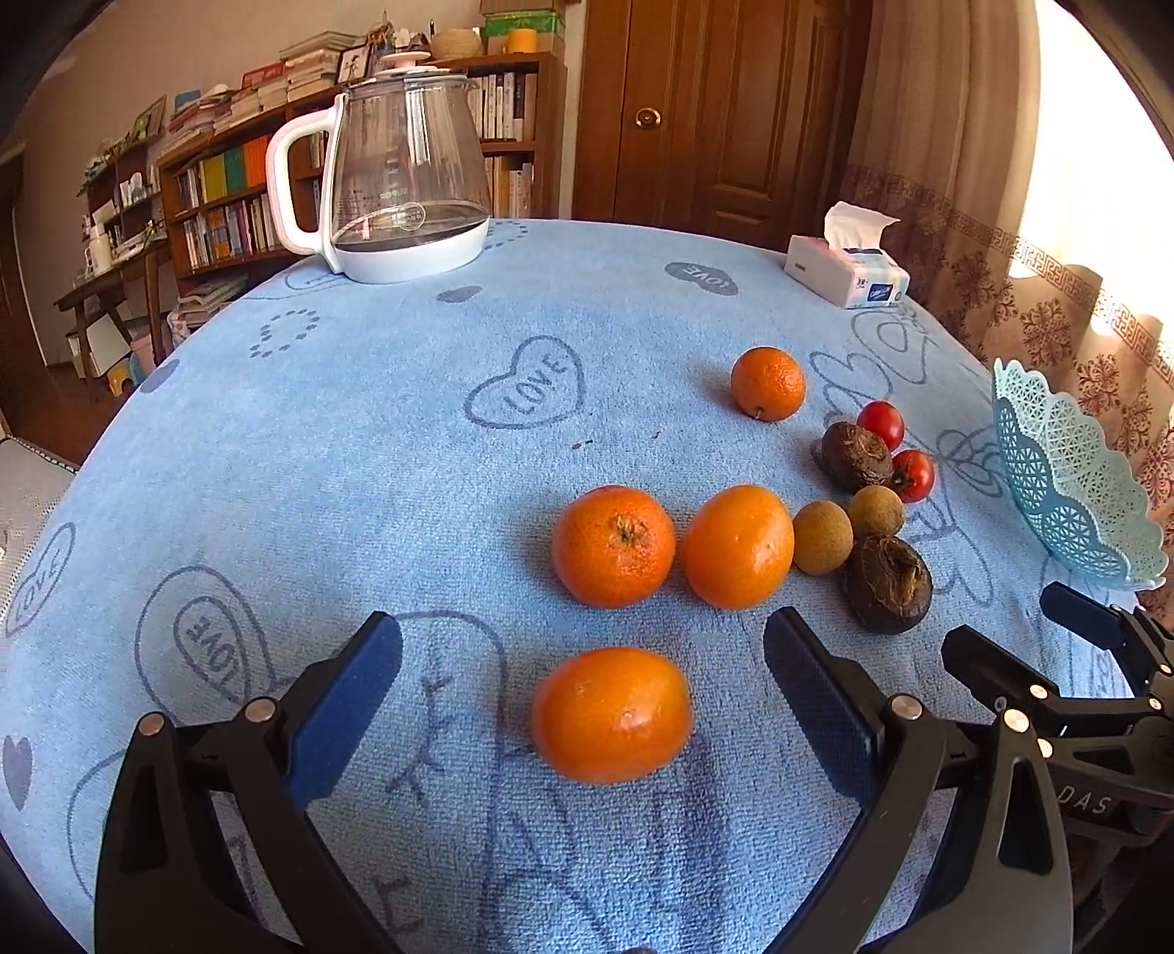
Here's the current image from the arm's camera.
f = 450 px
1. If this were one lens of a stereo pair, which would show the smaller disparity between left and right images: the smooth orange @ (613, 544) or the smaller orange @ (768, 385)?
the smaller orange
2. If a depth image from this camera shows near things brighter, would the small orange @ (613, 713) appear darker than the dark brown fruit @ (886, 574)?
no
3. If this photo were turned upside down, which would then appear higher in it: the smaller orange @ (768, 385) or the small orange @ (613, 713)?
the small orange
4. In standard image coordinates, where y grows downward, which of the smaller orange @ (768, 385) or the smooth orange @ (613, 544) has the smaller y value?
the smaller orange
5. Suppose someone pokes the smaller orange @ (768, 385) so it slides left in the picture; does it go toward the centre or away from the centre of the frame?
toward the centre
